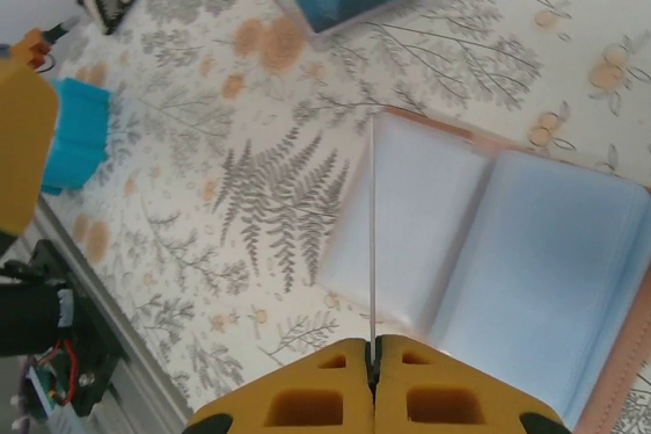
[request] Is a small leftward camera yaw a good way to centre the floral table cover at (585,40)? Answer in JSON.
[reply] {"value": "no"}
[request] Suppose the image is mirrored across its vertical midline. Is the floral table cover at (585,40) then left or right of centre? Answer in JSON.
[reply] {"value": "left"}
